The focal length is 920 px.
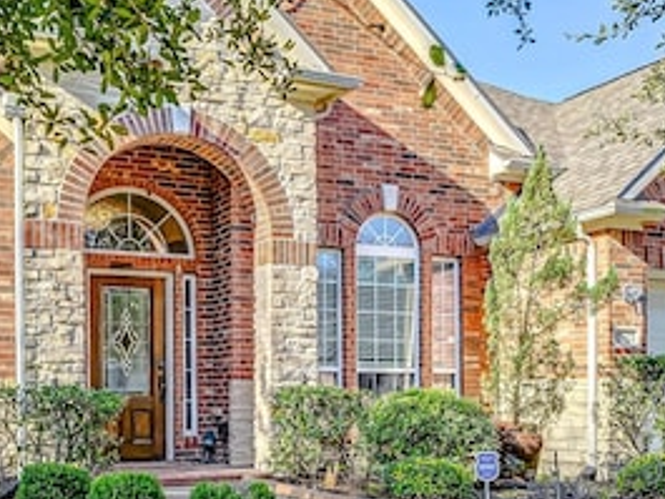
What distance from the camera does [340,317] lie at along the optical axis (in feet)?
38.8

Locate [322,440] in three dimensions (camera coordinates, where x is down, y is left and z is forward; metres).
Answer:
(2.10, 0.12, 10.05)

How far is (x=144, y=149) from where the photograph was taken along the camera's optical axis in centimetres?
1163

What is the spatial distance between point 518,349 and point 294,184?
10.9ft

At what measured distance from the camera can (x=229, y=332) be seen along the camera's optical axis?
37.5 ft

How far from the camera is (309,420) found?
33.0 feet

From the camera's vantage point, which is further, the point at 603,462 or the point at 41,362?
the point at 603,462

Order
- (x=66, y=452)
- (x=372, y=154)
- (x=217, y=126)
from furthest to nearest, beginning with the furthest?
(x=372, y=154), (x=217, y=126), (x=66, y=452)

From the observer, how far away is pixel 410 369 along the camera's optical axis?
12.3 m

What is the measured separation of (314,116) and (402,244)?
2256 millimetres

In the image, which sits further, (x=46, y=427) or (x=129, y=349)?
(x=129, y=349)

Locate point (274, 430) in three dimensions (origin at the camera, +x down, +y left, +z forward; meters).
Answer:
(2.07, 0.67, 10.42)

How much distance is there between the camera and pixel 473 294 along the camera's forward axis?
1272cm

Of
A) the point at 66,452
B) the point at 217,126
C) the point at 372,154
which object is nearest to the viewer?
the point at 66,452

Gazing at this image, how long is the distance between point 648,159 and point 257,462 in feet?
20.5

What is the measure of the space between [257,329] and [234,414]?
1.19 metres

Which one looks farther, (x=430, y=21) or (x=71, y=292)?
(x=430, y=21)

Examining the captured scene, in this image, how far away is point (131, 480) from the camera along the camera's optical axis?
6.91 meters

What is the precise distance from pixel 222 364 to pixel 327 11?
205 inches

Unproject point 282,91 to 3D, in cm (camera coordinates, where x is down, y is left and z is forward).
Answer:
(-77, 25, 457)

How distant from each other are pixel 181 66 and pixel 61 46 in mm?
634

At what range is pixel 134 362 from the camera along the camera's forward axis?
1160 cm

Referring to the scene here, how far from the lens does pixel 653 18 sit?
20.3 feet
